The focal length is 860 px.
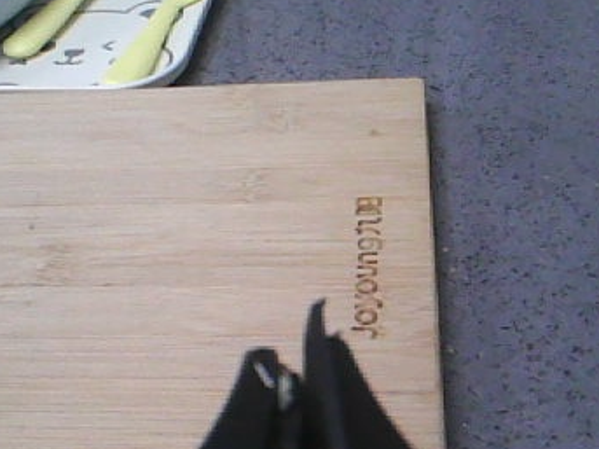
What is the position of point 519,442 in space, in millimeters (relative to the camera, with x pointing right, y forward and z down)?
(68, 272, 67)

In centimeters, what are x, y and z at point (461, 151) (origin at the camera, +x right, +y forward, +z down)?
(7.2, 37.9, -3.2)

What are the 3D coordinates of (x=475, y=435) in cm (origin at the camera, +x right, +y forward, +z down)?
(5.5, 27.5, 6.6)

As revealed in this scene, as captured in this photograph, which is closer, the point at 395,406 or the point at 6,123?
the point at 395,406

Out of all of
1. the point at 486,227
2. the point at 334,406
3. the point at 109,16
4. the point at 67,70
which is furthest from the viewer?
the point at 109,16

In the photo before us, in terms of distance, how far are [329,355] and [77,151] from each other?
29.1 centimetres

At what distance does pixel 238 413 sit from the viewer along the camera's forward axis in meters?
0.10

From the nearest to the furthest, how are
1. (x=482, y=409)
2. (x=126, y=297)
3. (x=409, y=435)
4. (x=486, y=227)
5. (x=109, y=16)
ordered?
1. (x=409, y=435)
2. (x=482, y=409)
3. (x=126, y=297)
4. (x=486, y=227)
5. (x=109, y=16)

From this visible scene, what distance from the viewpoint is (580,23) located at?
44.7 centimetres

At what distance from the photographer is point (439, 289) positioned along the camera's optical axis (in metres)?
0.32

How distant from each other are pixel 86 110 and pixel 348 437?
336 mm

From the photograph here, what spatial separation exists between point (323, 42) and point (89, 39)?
13.3cm

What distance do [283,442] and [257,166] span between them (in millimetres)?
272

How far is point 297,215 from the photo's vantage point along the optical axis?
33.3 centimetres

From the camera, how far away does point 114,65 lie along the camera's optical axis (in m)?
0.44

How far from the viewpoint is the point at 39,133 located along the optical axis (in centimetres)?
38.9

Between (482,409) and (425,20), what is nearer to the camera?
(482,409)

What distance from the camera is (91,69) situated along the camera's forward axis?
454 mm

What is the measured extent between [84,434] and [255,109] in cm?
17.3

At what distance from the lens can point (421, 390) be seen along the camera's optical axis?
0.885ft

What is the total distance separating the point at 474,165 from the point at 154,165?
5.40 inches

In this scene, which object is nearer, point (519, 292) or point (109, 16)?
point (519, 292)

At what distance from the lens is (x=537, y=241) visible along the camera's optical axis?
1.095 feet
